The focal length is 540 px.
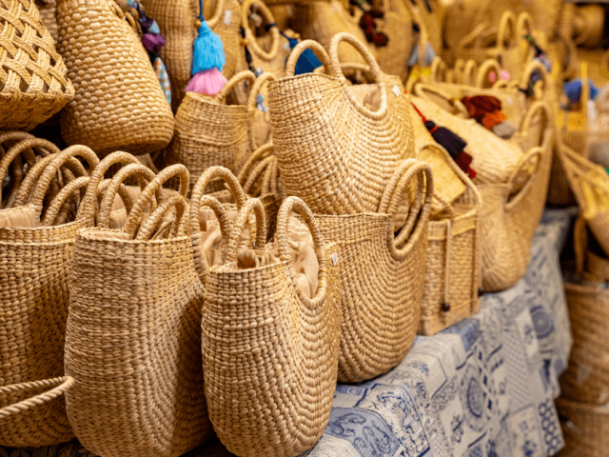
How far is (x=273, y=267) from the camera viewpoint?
29.5 inches

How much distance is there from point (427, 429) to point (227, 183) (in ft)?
2.13

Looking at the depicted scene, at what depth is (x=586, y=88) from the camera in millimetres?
2701

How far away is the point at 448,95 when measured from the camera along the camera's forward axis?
6.62 feet

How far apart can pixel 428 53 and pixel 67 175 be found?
1.70 meters

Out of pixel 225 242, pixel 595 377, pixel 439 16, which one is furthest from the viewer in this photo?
pixel 439 16

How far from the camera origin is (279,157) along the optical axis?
108 cm

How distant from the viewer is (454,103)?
200 cm

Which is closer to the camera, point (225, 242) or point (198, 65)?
point (225, 242)

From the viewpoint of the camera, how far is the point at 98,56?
42.3 inches

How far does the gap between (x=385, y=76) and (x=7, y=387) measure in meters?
1.00

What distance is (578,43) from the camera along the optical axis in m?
3.39

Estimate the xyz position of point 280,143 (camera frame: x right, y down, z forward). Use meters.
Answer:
(-0.05, -0.17, 1.07)

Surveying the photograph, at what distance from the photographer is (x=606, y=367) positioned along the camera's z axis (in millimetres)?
2195

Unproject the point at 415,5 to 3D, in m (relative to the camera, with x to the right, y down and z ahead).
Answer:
(0.49, -0.99, 2.41)

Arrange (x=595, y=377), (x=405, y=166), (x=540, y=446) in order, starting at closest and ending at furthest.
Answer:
(x=405, y=166) < (x=540, y=446) < (x=595, y=377)

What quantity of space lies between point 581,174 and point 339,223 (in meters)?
1.78

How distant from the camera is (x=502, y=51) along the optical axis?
247 centimetres

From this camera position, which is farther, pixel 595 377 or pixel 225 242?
pixel 595 377

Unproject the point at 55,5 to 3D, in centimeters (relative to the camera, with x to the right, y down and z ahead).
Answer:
(-53, -47, 114)

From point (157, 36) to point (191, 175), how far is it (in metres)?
0.34

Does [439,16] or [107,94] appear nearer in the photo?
[107,94]

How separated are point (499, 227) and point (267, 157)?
0.81 metres
